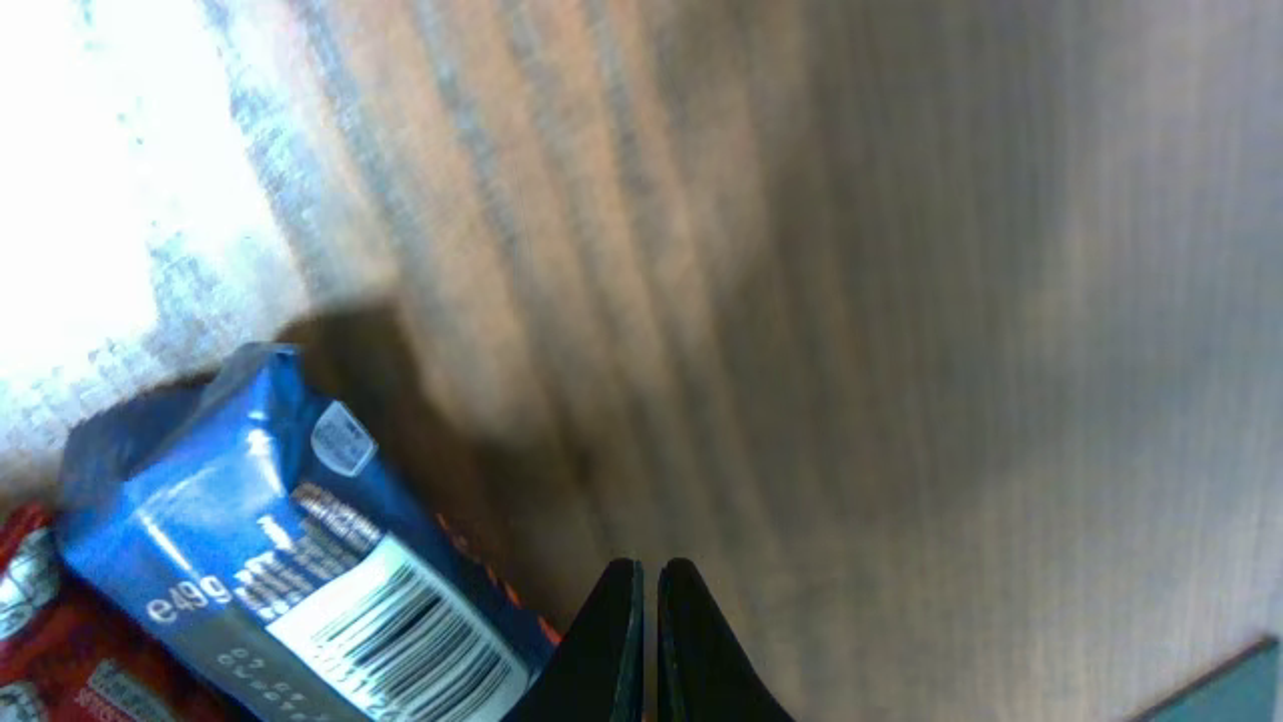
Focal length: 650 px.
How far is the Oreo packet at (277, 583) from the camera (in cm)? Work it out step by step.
Real size: about 3.2 cm
Edge pixels: (188, 665), (393, 477)
Size in pixels = sqrt((393 - 188)^2 + (665 - 477)^2) = 278 px
Distance from the camera = focal length * real size / size in pixels = 650 * 3.2 / 278 = 7.5 cm
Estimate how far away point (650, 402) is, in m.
0.105
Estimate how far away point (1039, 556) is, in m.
0.146
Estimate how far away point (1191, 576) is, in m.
0.166
